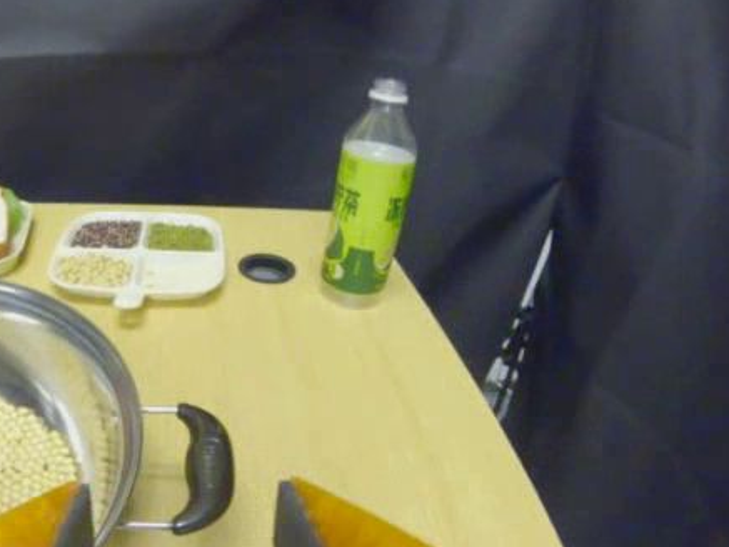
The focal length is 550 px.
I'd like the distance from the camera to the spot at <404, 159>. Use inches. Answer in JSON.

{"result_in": 17.0}

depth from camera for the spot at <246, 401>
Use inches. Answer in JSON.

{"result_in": 13.9}

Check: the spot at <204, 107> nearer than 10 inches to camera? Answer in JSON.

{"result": false}

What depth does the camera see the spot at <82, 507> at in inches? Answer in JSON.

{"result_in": 4.5}

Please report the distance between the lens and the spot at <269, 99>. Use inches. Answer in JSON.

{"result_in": 28.8}

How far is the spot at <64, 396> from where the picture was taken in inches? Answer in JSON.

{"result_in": 10.4}

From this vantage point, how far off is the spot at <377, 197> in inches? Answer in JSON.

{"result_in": 17.3}

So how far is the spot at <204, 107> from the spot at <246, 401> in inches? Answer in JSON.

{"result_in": 20.5}

